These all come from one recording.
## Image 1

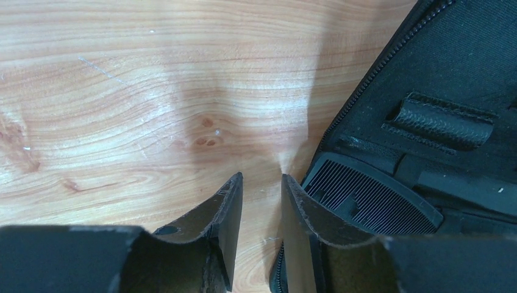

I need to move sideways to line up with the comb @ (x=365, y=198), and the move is 6.6 cm right.
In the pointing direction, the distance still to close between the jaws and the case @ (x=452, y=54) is 4.6 cm.
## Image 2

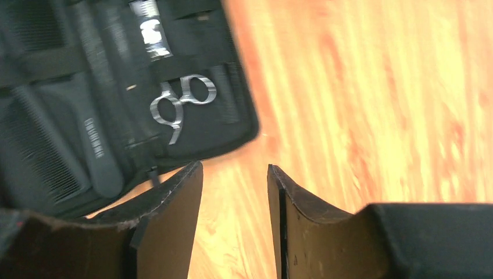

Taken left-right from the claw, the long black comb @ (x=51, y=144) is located 13.2 cm left.
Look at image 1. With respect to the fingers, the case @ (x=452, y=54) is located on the right.
